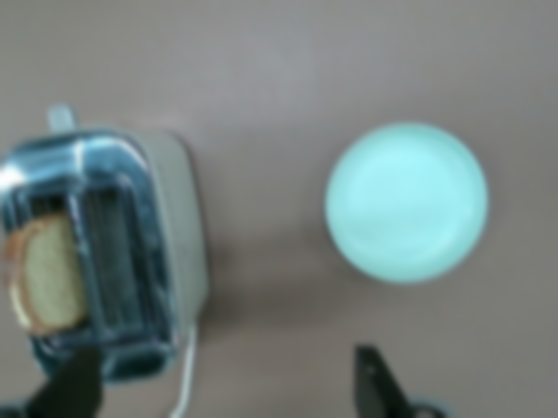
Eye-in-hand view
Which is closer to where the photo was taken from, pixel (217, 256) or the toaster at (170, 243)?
The toaster at (170, 243).
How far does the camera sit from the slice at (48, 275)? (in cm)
37.8 centimeters.
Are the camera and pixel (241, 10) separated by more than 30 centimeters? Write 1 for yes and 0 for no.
1
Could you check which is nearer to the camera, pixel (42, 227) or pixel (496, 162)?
Pixel (42, 227).
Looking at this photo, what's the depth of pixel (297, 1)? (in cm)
52.6 centimeters.
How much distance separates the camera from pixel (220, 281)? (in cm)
58.6 centimeters.
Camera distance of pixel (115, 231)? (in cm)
41.6 centimeters.
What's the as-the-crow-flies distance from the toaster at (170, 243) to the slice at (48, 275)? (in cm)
11.2 centimeters.
